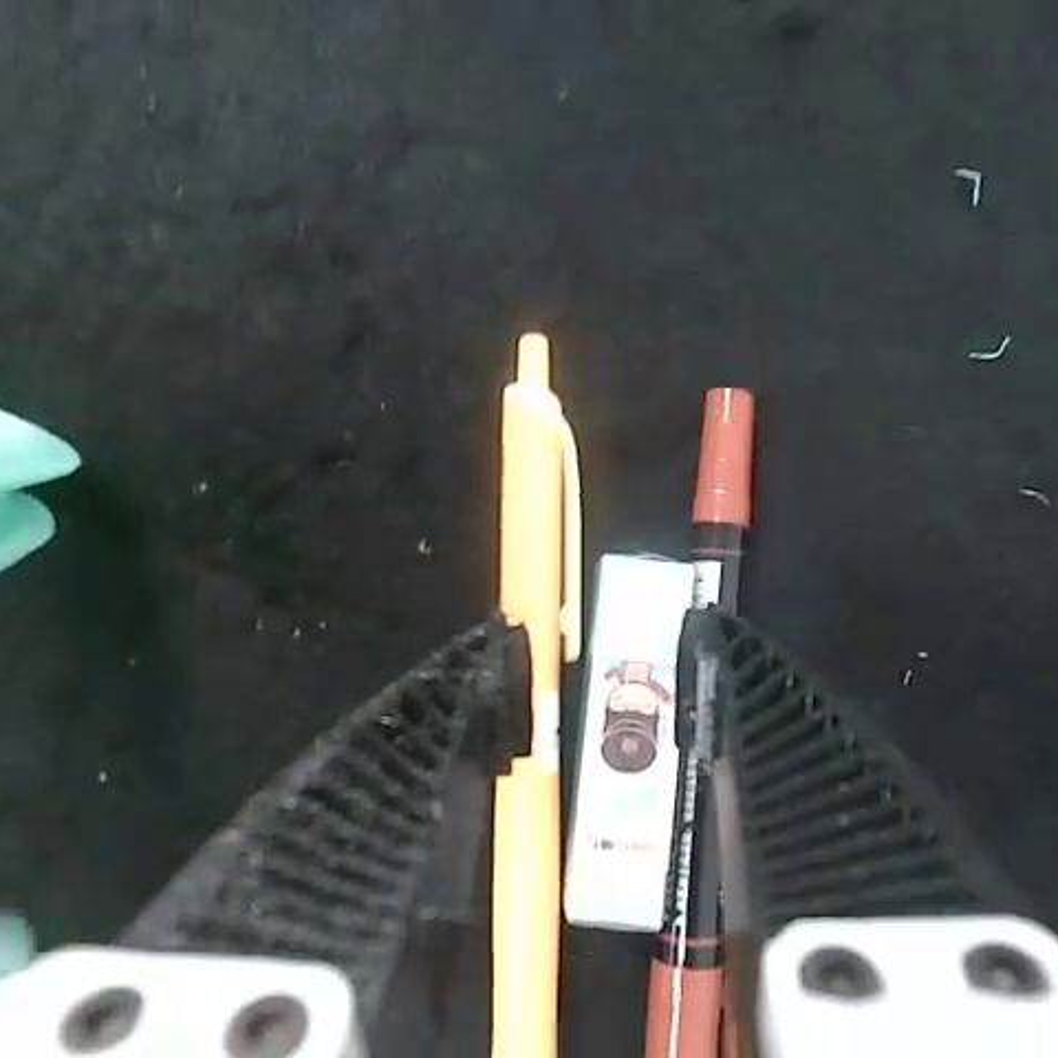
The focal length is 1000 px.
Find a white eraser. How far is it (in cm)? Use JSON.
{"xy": [620, 816], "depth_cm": 16.4}
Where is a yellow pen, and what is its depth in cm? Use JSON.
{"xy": [543, 545], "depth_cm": 17.0}
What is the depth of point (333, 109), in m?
0.193
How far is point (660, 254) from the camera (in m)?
0.193
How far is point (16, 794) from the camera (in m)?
0.172
